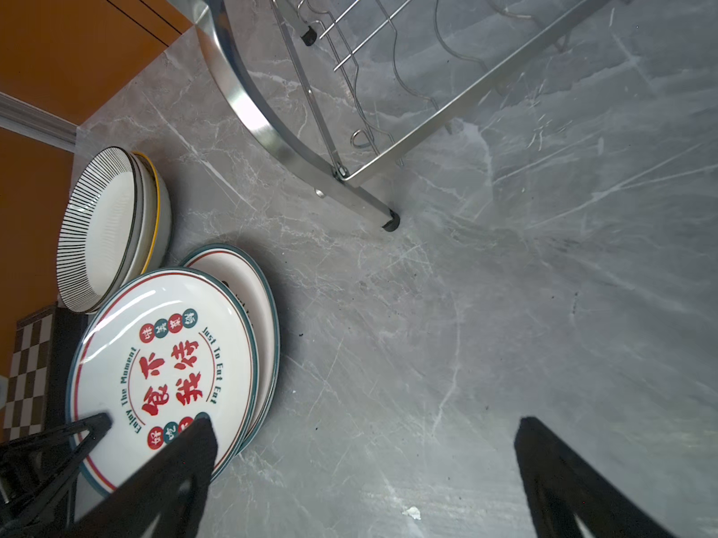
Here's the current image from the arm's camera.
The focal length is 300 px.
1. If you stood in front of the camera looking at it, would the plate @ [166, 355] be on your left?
No
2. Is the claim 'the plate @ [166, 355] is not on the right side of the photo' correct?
Yes
